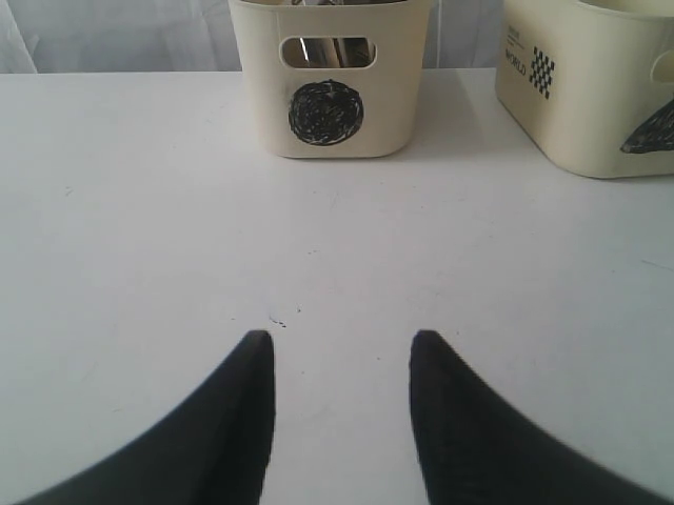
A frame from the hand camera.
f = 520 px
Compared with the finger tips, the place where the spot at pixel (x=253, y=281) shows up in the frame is higher.
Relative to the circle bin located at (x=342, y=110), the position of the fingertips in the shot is lower.
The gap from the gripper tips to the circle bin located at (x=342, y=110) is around 36.6 centimetres.
